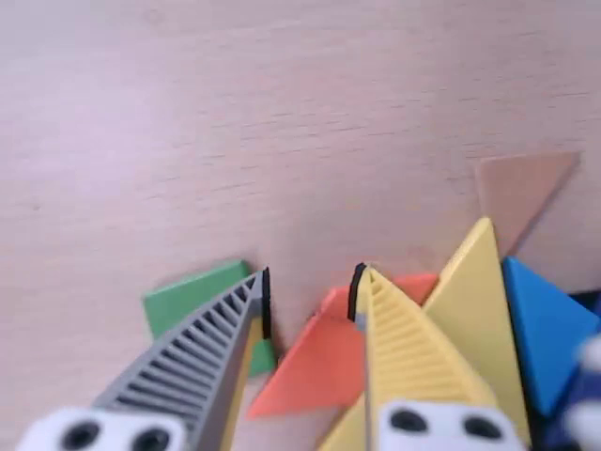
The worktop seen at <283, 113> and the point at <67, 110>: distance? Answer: 7.1 centimetres or so.
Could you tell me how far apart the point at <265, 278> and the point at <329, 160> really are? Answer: Approximately 4.5 centimetres.
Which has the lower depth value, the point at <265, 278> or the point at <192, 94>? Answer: The point at <265, 278>.
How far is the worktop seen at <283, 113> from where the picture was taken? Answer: Somewhere near 14.3 centimetres.
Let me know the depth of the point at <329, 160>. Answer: Around 14.0 centimetres.
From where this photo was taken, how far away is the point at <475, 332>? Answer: That's 13.4 centimetres.
